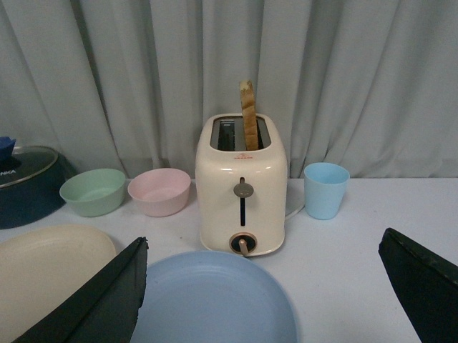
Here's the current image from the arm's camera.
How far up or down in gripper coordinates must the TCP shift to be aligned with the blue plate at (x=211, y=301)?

254 mm down.

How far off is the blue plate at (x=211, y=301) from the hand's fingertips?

Roughly 302 mm.

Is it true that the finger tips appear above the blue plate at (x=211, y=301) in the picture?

Yes.

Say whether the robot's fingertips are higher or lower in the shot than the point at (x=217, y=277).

Higher.

